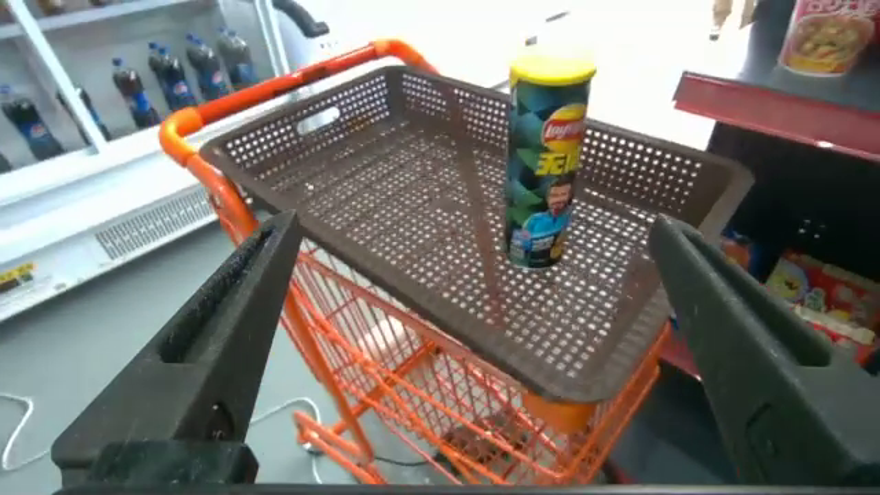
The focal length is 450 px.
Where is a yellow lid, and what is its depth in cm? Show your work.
Pixel: (545, 66)
Edges: (512, 63), (596, 69)
Apparent span = √((596 − 512)² + (69 − 63)²) = 84 px
Real span ≈ 6.0 cm
Distance from the camera = focal length × real span ÷ apparent span = 450 × 6.0 ÷ 84 = 32.1 cm
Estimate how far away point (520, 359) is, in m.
0.33
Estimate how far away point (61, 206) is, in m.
1.03
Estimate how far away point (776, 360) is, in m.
0.08
